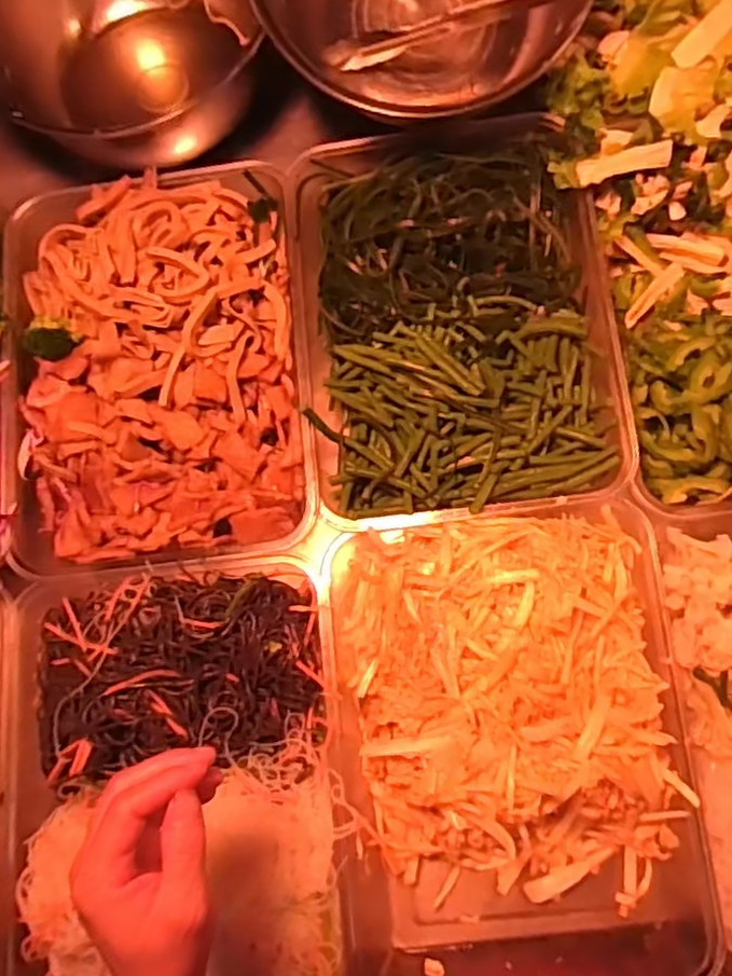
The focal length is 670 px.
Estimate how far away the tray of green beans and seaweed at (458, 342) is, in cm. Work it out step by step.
Edge pixels: (463, 122), (463, 509)
Physical span ≈ 33.2 cm
Apparent span = 509 - 122 = 387 px
Distance from the camera = focal length * physical span / apparent span = 670 * 33.2 / 387 = 57.5 cm
